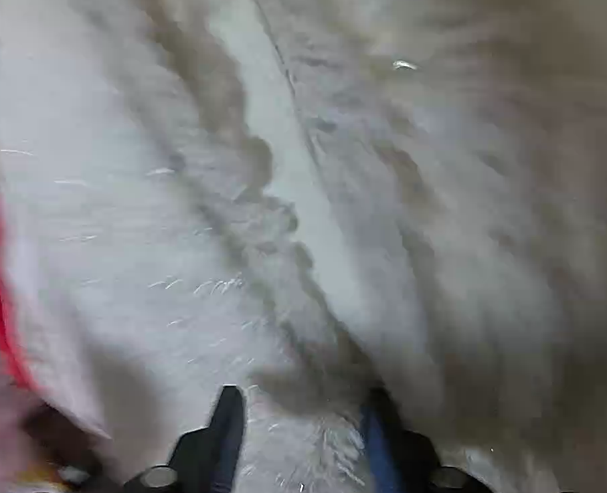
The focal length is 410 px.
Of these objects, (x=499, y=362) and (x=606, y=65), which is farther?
(x=499, y=362)

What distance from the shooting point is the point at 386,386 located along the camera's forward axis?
0.112m

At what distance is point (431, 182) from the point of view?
0.096m

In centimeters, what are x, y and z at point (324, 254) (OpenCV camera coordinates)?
(0.6, 0.2, 11.3)

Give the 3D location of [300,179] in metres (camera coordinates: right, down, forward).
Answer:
(-0.001, -0.018, 0.112)

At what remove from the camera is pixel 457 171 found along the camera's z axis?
3.65 inches

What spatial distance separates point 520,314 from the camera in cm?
9.1

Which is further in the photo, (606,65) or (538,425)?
(538,425)

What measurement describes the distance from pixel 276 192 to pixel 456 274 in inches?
2.10

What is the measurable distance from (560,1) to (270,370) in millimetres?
134

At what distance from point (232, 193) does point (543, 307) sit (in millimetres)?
90

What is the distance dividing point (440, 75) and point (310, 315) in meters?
0.075

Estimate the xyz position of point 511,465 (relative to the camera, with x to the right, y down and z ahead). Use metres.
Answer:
(0.061, 0.062, 0.096)

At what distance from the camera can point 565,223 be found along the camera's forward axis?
0.082 meters

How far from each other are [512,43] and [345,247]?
6.9cm

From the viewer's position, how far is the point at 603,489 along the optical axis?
3.15 inches

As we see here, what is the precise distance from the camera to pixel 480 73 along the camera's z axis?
8.5 centimetres

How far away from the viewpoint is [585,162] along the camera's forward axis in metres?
0.076

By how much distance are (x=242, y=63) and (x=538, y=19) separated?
0.081m

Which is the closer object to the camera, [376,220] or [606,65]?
[606,65]

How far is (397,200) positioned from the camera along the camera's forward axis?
0.101 m
